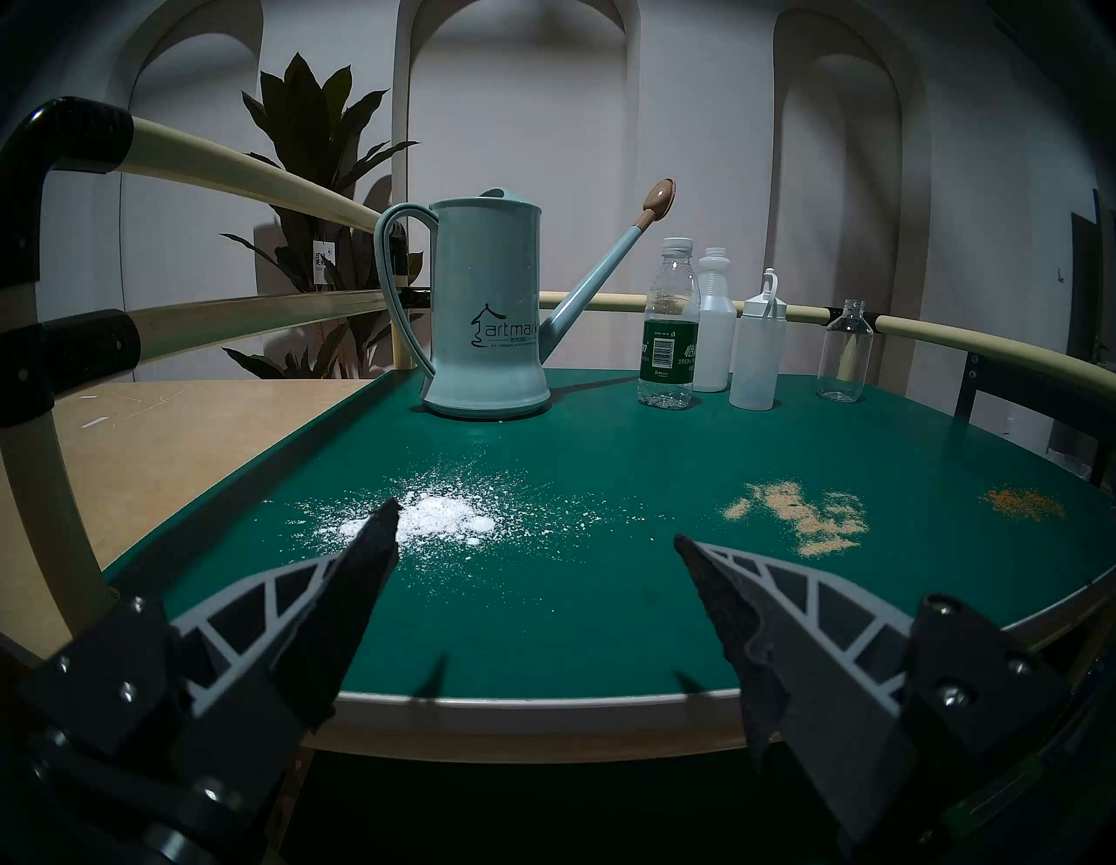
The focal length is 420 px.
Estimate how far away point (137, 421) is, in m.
0.459
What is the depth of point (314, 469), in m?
0.295
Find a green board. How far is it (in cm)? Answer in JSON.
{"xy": [571, 599], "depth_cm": 18.2}
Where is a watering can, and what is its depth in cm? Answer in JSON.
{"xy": [490, 340], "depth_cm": 40.5}
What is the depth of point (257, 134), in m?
1.339
